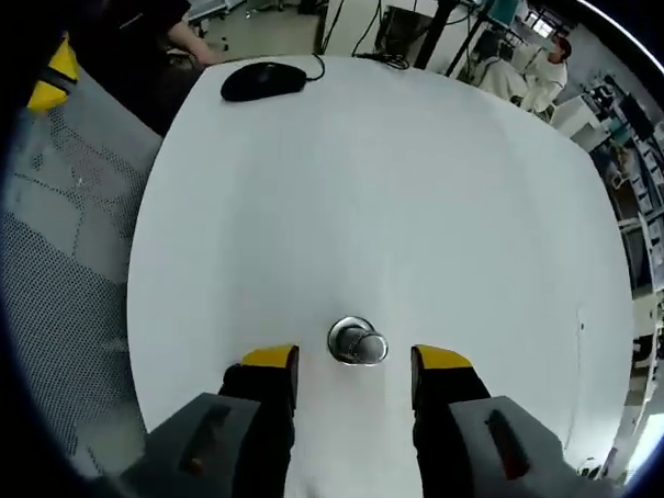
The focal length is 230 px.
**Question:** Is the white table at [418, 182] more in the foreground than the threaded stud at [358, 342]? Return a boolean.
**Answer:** False

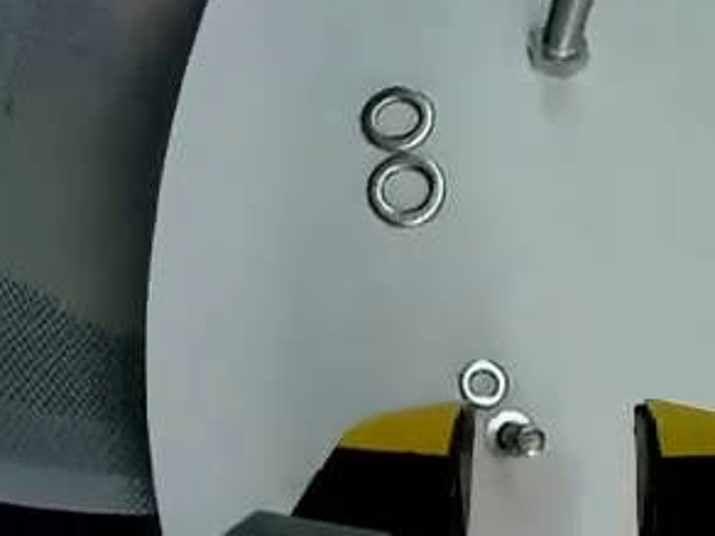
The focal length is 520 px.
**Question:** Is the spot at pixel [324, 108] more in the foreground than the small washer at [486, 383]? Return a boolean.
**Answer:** False

